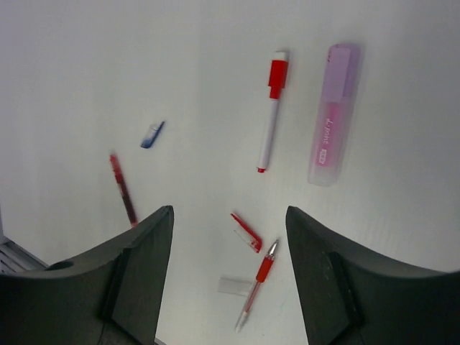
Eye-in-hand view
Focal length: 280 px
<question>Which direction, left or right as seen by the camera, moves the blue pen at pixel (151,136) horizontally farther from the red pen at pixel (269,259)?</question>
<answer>left</answer>
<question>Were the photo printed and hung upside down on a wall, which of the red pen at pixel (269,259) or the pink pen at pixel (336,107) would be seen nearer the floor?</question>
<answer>the pink pen</answer>
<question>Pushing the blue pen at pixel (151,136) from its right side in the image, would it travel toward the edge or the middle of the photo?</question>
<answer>the edge</answer>
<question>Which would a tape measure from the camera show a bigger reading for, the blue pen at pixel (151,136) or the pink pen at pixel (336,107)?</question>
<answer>the blue pen</answer>
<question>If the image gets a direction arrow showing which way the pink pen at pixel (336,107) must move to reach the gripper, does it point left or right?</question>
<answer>left</answer>
